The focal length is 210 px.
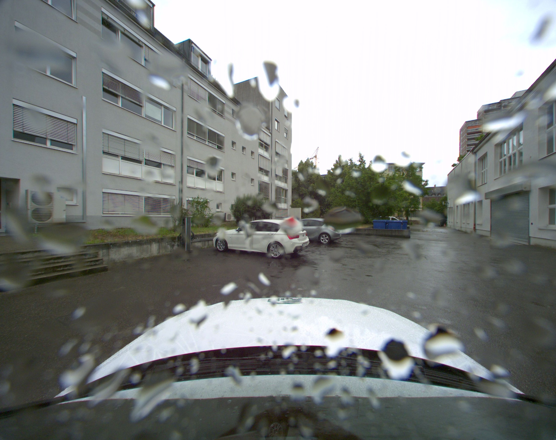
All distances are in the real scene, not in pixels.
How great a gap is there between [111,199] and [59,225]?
2681mm

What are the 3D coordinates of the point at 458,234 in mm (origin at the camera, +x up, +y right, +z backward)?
(-1499, 17529, -20590)

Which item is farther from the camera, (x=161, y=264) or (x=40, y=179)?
(x=40, y=179)

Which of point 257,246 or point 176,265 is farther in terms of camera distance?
point 257,246

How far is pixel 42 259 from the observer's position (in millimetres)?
4981

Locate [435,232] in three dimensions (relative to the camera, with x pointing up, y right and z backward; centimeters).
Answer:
(-153, 1671, -2268)

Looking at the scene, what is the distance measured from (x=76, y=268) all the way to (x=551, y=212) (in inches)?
809

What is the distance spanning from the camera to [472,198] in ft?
73.3

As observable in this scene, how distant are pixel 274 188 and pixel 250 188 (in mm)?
5735

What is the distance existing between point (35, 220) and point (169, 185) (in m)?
6.72

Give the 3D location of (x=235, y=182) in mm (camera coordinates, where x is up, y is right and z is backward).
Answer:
(3533, -4642, -20720)

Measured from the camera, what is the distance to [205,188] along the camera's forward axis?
686 inches

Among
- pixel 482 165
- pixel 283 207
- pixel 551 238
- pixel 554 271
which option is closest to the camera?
pixel 554 271

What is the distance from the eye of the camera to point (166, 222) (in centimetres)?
1401

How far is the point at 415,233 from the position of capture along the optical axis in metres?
20.9

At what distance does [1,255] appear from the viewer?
180 inches

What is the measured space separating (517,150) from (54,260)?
23840 millimetres

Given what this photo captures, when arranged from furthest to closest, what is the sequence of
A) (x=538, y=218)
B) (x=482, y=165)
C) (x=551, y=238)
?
1. (x=482, y=165)
2. (x=538, y=218)
3. (x=551, y=238)

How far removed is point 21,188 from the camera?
8.40 m

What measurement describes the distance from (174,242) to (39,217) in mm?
5504

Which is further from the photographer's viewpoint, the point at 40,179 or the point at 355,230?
the point at 355,230

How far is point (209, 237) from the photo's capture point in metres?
10.2

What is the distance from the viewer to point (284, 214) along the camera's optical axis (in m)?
31.6
